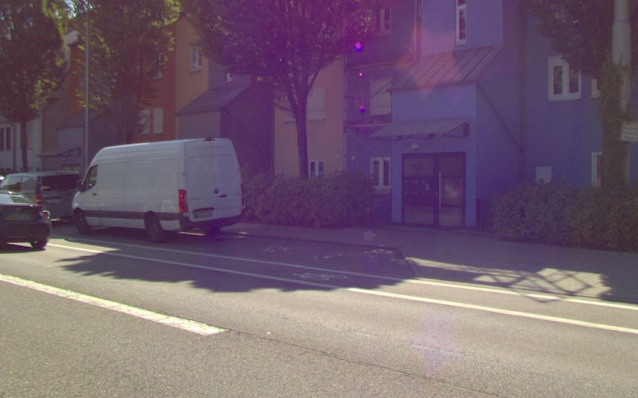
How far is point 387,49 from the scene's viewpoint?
2202cm

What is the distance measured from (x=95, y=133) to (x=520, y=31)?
74.1 feet

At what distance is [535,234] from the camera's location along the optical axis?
14192 millimetres

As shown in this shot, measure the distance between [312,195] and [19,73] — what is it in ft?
71.8

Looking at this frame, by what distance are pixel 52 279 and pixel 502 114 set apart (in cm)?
1221

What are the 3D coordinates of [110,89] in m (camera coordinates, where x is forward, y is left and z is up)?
(28.21, 8.94, 4.63)

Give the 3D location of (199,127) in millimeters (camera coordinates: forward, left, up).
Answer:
(25595, 4643, 2759)

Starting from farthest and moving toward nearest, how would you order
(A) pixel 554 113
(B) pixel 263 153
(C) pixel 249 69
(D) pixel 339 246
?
(B) pixel 263 153 → (C) pixel 249 69 → (A) pixel 554 113 → (D) pixel 339 246

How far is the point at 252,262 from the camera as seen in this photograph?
44.3 feet

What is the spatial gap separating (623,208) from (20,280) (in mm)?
10904

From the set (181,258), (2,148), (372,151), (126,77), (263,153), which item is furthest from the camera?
(2,148)

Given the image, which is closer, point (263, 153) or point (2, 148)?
point (263, 153)

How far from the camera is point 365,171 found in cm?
1848

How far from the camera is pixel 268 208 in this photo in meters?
20.0

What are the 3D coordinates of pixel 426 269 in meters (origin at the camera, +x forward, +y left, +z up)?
(11.98, -2.02, -1.27)

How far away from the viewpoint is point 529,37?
59.5ft

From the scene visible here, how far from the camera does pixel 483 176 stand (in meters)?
16.8

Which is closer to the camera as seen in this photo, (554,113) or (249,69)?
(554,113)

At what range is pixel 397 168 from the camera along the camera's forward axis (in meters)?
18.6

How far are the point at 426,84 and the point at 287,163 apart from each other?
9.12 meters

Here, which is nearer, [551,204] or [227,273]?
[227,273]

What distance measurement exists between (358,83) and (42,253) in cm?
1252

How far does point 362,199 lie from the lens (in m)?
18.6
